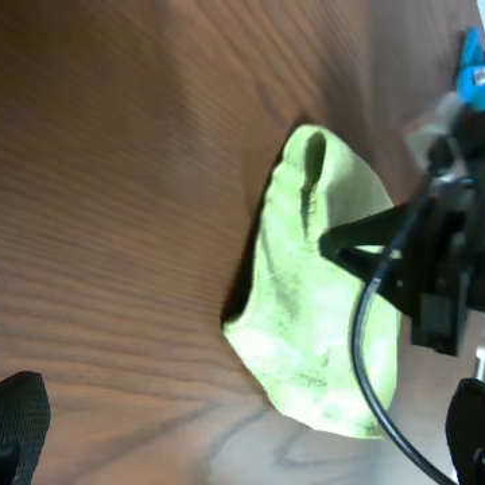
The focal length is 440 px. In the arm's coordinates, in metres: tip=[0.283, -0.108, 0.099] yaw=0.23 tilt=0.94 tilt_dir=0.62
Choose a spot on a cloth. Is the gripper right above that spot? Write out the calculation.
Cloth: pixel (287, 332)
Where the gripper would land: (7, 304)
Offset right in the image: about 0.184 m
Offset up in the image: about -0.058 m
Image right, in the arm's axes = (cos(yaw), sin(yaw)) = (cos(0.23), sin(0.23)) = (0.974, 0.228)
Image up, in the arm's axes = (-sin(yaw), cos(yaw)) = (-0.228, 0.974)
Move = offset right * image right + offset up * image up = 0.184 * (0.974, 0.228) + (-0.058) * (-0.228, 0.974) = (0.192, -0.015) m
New position = tip + move = (0.283, -0.108) + (0.192, -0.015) = (0.475, -0.123) m
Distance to move = sqrt(0.192^2 + (-0.015)^2) = 0.193 m
Lined up (within 0.02 m)? 0.193 >= 0.02, so no
